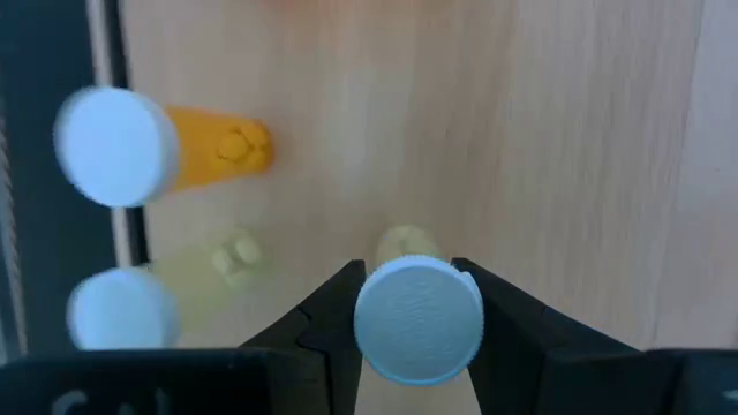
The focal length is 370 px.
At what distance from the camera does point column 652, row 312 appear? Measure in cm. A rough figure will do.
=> 13cm
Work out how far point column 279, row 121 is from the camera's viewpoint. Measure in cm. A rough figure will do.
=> 14cm
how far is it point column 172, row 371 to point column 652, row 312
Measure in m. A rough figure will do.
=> 0.15m
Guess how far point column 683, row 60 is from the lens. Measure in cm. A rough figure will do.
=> 11cm
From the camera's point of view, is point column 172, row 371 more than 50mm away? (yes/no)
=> No
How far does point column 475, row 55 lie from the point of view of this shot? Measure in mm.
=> 122mm
